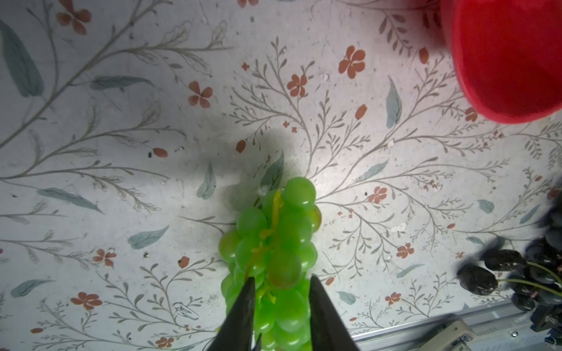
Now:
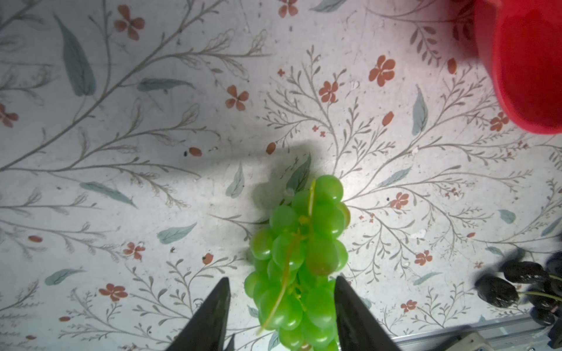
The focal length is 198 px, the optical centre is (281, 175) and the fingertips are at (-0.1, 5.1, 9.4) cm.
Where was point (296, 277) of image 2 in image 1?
[264, 281]
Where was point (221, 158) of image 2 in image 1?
[188, 159]
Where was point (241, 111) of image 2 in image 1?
[206, 109]
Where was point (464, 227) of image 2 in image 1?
[444, 218]
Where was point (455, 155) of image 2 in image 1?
[432, 147]
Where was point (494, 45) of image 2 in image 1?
[454, 32]
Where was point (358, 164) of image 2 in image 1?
[333, 159]
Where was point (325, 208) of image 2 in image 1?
[291, 217]
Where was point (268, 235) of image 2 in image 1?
[235, 240]
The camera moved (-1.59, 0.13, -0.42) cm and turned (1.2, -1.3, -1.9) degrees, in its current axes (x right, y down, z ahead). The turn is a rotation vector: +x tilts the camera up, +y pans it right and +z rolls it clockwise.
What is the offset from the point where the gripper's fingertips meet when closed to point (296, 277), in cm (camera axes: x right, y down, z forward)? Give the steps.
Same point in image 1: (264, 281)
Lens distortion: small
With the camera's turn undone = (264, 281) rotated by (-1.2, 1.3, 1.9) degrees = (265, 286)
Parallax in x = 265 - 296 = -31 px
Pixels from centre = 265 - 281 = -16 px
Depth = (focal length * move right - pixels from centre * move ahead) / parallax = (198 * (-1.59) - (-16) * (-0.42)) / (-31) = (-314.82 - 6.72) / (-31) = -321.54 / (-31) = 10.4 cm
Right of the camera: about 0.8 cm
Down from the camera: about 5.0 cm
From the fingertips = (right, down, depth) - fingertips = (0.8, 5.0, 10.4) - (-0.1, 5.1, 9.4) = (0.9, -0.1, 1.0) cm
Between the fingers? maybe
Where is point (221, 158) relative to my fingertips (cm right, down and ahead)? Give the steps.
Same point in image 1: (188, 159)
Lens distortion: small
With the camera's turn undone = (188, 159) rotated by (-1.2, 1.3, 1.9) degrees = (194, 160)
Parallax in x = 194 - 221 = -27 px
Pixels from centre = 194 - 281 = -87 px
Depth = (focal length * move right - pixels from centre * move ahead) / parallax = (198 * (-1.59) - (-87) * (-0.42)) / (-27) = (-314.82 - 36.54) / (-27) = -351.36 / (-27) = 13.0 cm
Right of the camera = (x - centre x) * depth / focal length = (221 - 281) * 13.0 / 198 = -3.9 cm
Down from the camera = (y - centre y) * depth / focal length = (158 - 175) * 13.0 / 198 = -1.1 cm
From the fingertips = (right, down, depth) - fingertips = (-3.9, -1.1, 13.0) - (-0.1, 5.1, 9.4) = (-3.8, -6.2, 3.6) cm
Between the fingers? no
